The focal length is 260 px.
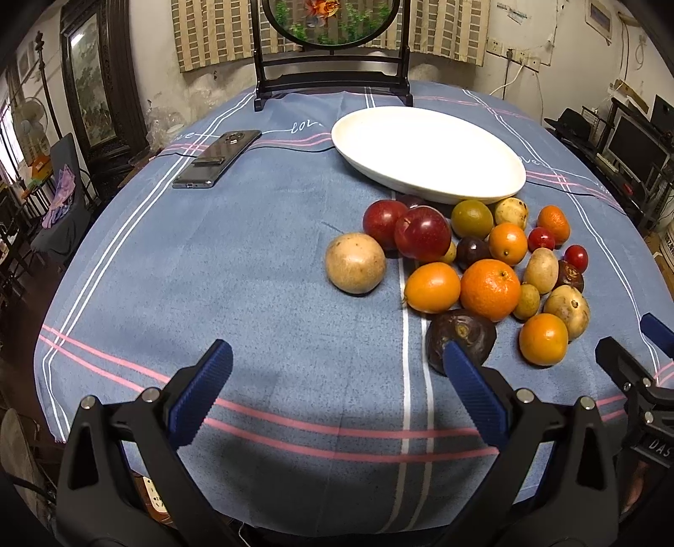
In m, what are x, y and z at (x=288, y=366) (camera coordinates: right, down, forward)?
(-0.029, 0.060, 0.147)

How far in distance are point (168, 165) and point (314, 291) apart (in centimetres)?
32.2

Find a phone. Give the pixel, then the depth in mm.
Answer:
(217,158), 313 mm

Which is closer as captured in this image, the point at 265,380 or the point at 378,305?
the point at 265,380

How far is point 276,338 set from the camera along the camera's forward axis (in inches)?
6.31

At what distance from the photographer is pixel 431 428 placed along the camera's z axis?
0.11m

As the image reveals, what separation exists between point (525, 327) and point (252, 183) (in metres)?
0.30

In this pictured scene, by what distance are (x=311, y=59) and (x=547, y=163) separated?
54.4cm

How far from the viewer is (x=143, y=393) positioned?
61mm

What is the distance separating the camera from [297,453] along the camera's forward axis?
107 millimetres

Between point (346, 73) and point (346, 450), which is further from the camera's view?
point (346, 73)

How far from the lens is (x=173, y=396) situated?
0.209ft

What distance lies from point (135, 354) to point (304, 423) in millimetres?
137

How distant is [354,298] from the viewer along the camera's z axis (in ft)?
0.59

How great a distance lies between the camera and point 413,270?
19.6cm

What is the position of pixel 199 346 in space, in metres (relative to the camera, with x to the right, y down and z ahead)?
(-0.095, 0.055, 0.154)

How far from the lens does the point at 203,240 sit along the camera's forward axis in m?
0.22

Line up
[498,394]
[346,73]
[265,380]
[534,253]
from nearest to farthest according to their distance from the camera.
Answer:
1. [498,394]
2. [265,380]
3. [534,253]
4. [346,73]
